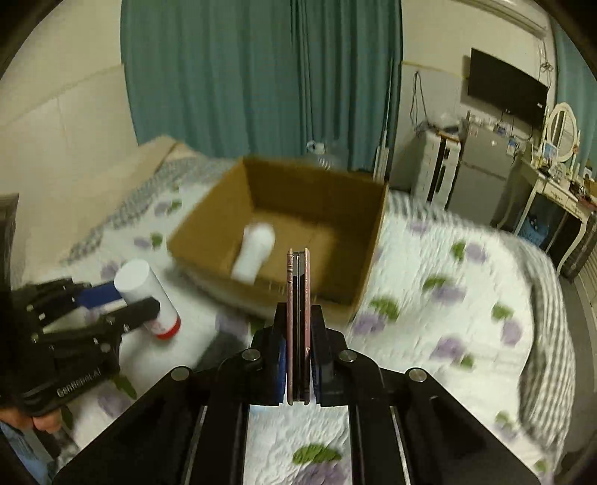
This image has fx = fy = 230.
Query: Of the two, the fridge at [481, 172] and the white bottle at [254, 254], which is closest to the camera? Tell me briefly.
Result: The white bottle.
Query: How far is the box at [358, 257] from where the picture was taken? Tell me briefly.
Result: 336 mm.
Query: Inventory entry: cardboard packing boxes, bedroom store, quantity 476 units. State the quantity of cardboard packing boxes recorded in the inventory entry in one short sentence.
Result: The inventory entry records 476 units of cardboard packing boxes.
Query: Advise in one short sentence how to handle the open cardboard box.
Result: Support it from underneath with both grippers and keep it level so that nothing inside tips out.
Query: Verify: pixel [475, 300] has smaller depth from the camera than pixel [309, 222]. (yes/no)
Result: yes
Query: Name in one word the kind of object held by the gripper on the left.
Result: Bottle
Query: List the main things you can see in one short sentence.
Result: An open cardboard box, white bottles, a floral quilt, teal curtains, a wall-mounted TV, a fridge and a white dressing table with a mirror are in view.
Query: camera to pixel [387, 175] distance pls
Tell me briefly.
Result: Looks like 1965 mm.
